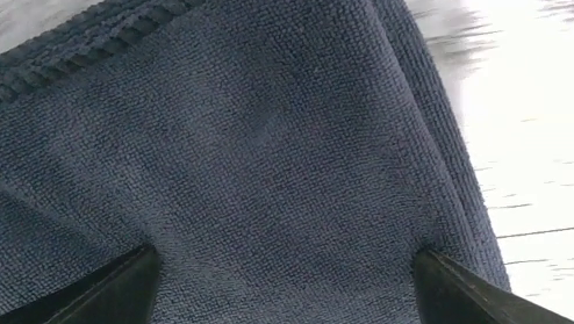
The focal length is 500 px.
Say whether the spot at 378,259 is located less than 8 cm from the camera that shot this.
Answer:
no
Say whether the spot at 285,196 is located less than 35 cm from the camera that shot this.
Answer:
yes
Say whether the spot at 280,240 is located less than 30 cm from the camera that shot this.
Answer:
yes
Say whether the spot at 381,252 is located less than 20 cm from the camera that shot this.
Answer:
yes
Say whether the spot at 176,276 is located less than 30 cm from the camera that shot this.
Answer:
yes
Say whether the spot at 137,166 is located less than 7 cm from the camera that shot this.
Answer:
no
